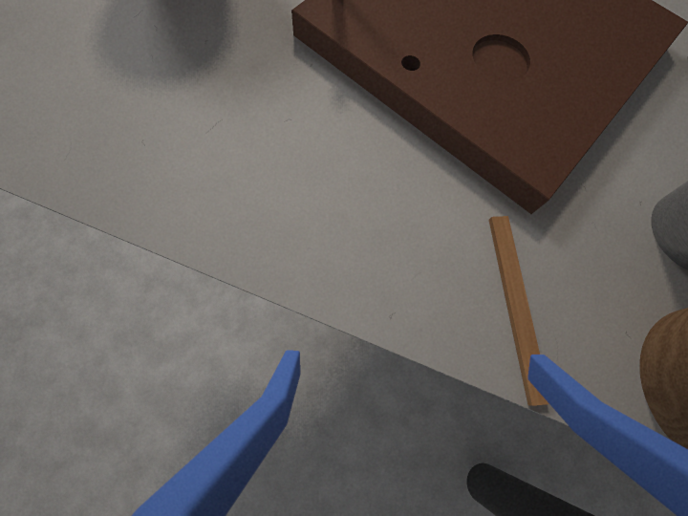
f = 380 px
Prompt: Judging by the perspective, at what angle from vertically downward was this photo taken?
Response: 19 degrees

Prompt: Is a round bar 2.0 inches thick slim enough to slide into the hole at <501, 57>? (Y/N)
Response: N

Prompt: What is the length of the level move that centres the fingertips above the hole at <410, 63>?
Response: 6.5 inches

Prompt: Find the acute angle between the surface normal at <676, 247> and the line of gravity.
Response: 84 degrees

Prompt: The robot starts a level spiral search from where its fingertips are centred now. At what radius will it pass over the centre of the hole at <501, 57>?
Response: 7.3 inches

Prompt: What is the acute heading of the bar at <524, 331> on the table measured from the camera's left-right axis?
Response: 86 degrees

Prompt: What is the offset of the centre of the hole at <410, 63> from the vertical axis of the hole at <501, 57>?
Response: 2.1 inches

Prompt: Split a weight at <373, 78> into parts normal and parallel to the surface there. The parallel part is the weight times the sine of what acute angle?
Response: 90 degrees

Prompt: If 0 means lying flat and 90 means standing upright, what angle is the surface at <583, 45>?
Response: 0 degrees

